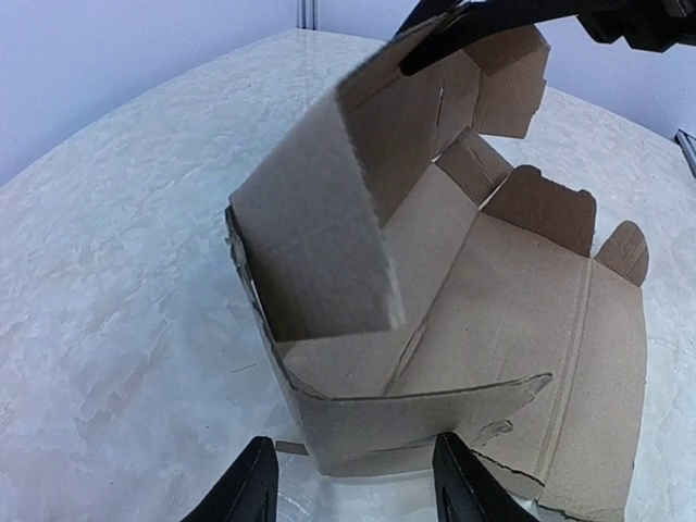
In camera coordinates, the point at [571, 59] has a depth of 47.7 centimeters.
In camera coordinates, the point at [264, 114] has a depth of 37.0 centimeters.
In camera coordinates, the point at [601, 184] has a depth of 31.4 centimeters.
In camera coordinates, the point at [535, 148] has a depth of 34.7 centimeters.
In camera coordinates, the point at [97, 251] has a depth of 23.6 centimeters.
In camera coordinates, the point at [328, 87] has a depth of 42.1 centimeters.
